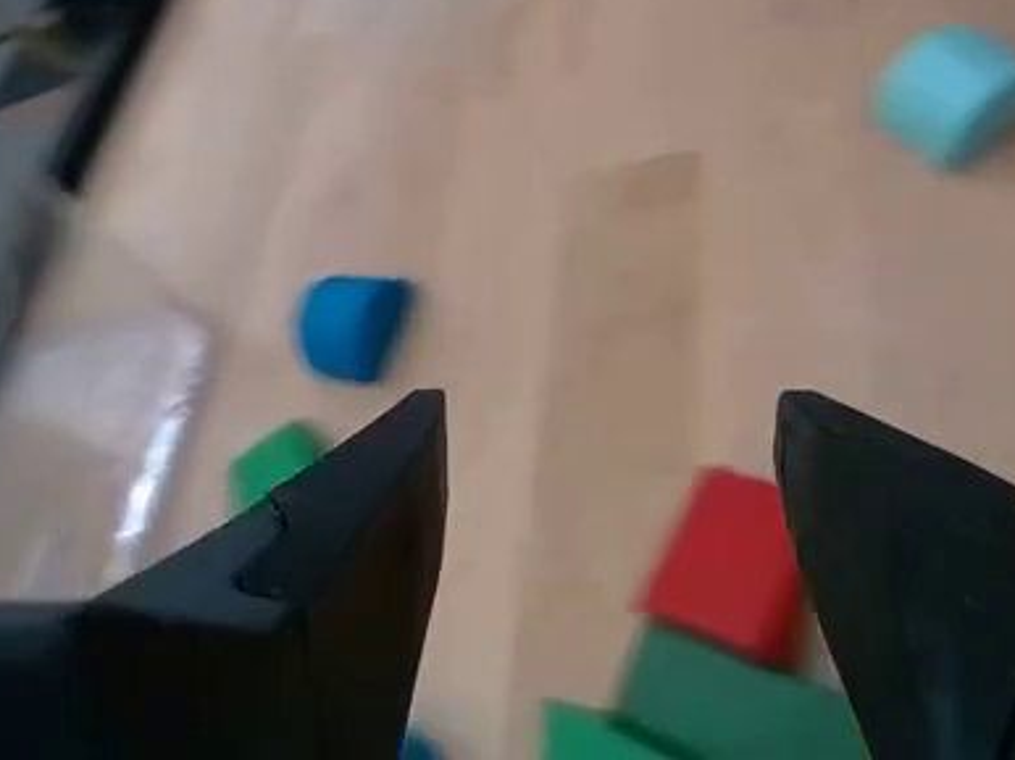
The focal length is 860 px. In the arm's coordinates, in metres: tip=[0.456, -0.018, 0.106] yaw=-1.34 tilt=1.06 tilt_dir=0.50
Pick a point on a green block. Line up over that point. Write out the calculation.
Green block: at (695, 695)
Going straight down, the gripper lands at: (766, 622)
Offset right in the picture ≈ -0.018 m
Offset up in the picture ≈ -0.010 m
Picture right, in the arm's axes = (cos(yaw), sin(yaw)) = (cos(-1.34), sin(-1.34)) = (0.229, -0.973)
Picture up, in the arm's axes = (-sin(yaw), cos(yaw)) = (0.973, 0.229)
Move = offset right × picture right + offset up × picture up = -0.018 × (0.229, -0.973) + (-0.010) × (0.973, 0.229) = (-0.014, 0.015) m
Target = tip + move = (0.456, -0.018) + (-0.014, 0.015) = (0.442, -0.003) m
Distance to move = √((-0.014)² + 0.015²) = 0.021 m
Already lined up (within 0.02 m)? 0.021 ≥ 0.02, so no
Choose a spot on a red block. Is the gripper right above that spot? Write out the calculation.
Red block: at (734, 564)
Going straight down, the gripper lands at: (766, 622)
Offset right in the picture ≈ -0.005 m
Offset up in the picture ≈ 0.014 m
Picture right, in the arm's axes = (cos(yaw), sin(yaw)) = (cos(-1.34), sin(-1.34)) = (0.229, -0.973)
Picture up, in the arm's axes = (-sin(yaw), cos(yaw)) = (0.973, 0.229)
Move = offset right × picture right + offset up × picture up = -0.005 × (0.229, -0.973) + 0.014 × (0.973, 0.229) = (0.012, 0.008) m
Target = tip + move = (0.456, -0.018) + (0.012, 0.008) = (0.468, -0.010) m
Distance to move = √(0.012² + 0.008²) = 0.014 m
Lined up (within 0.02 m)? 0.014 < 0.02, so yes
